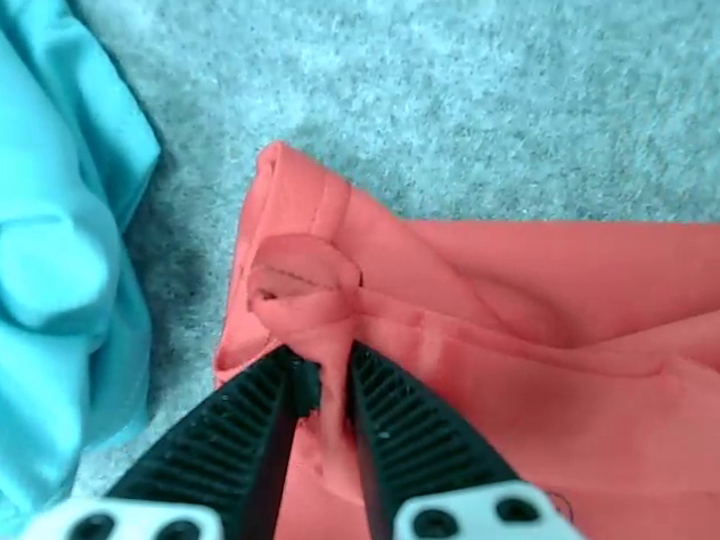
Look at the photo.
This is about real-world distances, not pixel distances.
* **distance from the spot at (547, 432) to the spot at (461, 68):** 3.5 in.
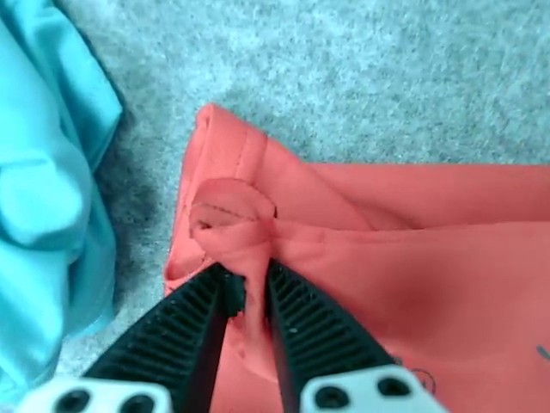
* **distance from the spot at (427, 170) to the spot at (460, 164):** 0.4 in.
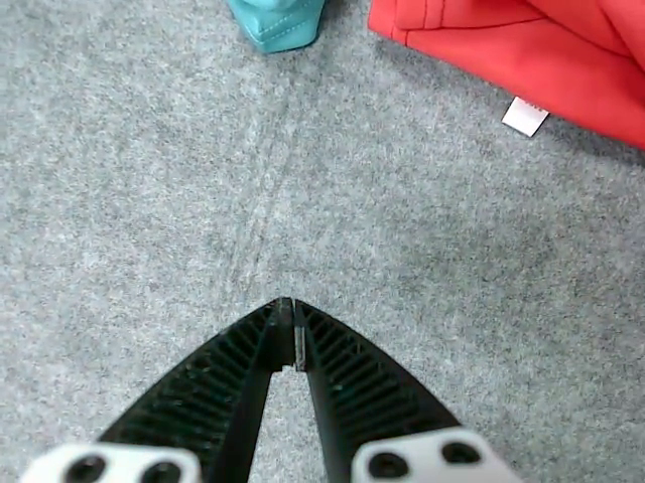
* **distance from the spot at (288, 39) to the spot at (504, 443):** 7.7 in.
